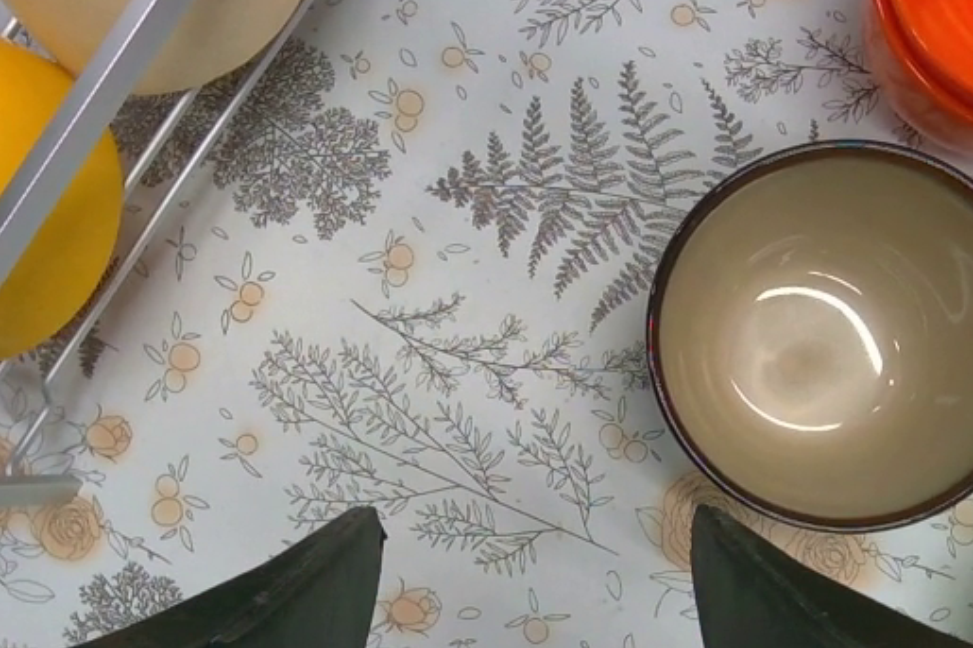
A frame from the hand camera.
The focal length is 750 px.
Input: How far left or right of the fingertips is the beige bowl at 853,316? A rough figure will do.
Output: Right 11cm
Input: Work out how far left or right the yellow bowl at 0,91 is from the claw. A rough figure will do.
Output: Left 16cm
Input: Estimate how much forward motion is left before the fingertips come level with the beige bowl at 853,316. A rough figure will do.
Output: 12cm
Input: Is the yellow bowl at 0,91 still farther away than 7cm along the line the tool tip is pointing? (Y/N)
Output: Y
